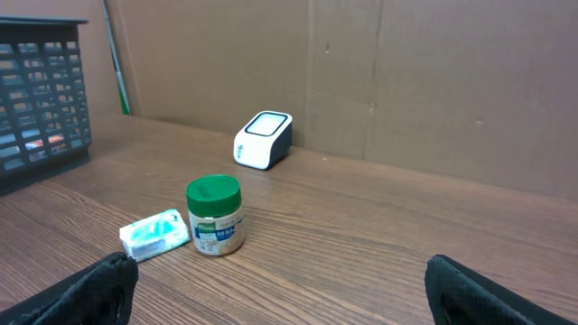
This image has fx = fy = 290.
1. What is the depth value of the surface at (512, 195)? Answer in inches. Reply in plain English.
Depth: 20.0 inches.
2. Please identify which of the surface at (517, 43) and the surface at (193, 52) is nearest the camera. Reply in plain English.
The closer one is the surface at (517, 43).
3. Looking at this photo, what's the depth of the surface at (536, 265)? Answer in inches. Reply in plain English.
The depth is 14.0 inches.
4. Could you check if the surface at (249, 134) is closer to the camera than 50 inches? Return a boolean.
True
5. is the surface at (481, 300) further away than 1.5 inches from cam
Return a boolean.
True
6. The surface at (512, 195) is how far from the surface at (517, 43)? Answer in inches. Reply in plain English.
My estimate is 10.0 inches.
7. Depth of the surface at (470, 41) from the viewer? Answer in inches. Reply in plain English.
Close to 19.2 inches.
